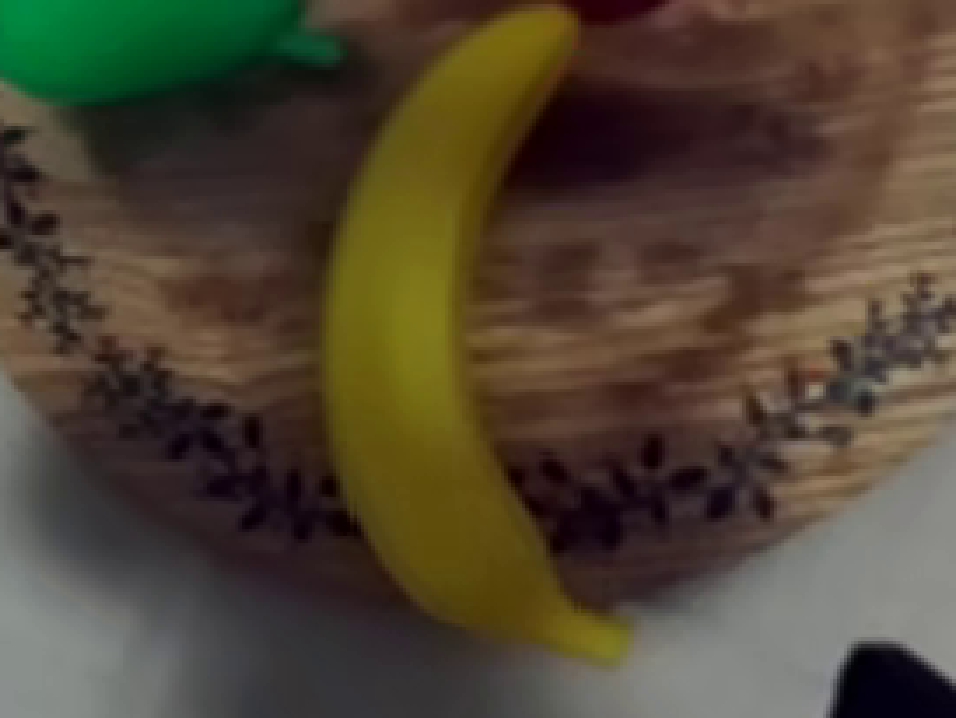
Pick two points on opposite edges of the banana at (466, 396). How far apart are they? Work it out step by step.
Real span ≈ 12.4 cm
Edges: (439, 57), (486, 633)
Span in pixels = √((486 − 439)² + (633 − 57)²) = 578 px
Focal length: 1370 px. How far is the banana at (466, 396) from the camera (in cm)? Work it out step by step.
Depth = focal length × real span ÷ span in pixels = 1370 × 12.4 ÷ 578 = 29.4 cm
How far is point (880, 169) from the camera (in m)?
0.30
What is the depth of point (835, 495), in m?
0.30
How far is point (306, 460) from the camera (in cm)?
31.4
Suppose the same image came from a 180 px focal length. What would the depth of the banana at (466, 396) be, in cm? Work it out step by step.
Depth = focal length × real span ÷ span in pixels = 180 × 12.4 ÷ 578 = 3.9 cm
